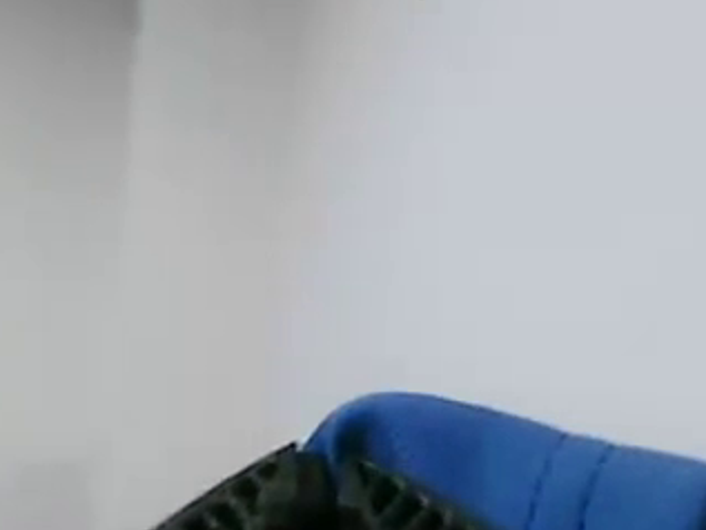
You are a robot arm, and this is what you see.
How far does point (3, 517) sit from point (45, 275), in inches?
Roughly 15.4 inches.
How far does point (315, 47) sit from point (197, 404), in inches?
Roughly 20.4 inches.
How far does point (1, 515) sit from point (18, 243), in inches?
Roughly 17.2 inches.
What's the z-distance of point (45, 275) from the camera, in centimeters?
I'd say 168.9 centimeters.
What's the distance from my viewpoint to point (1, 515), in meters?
1.596 meters or so.
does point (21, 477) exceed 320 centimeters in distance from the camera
No.
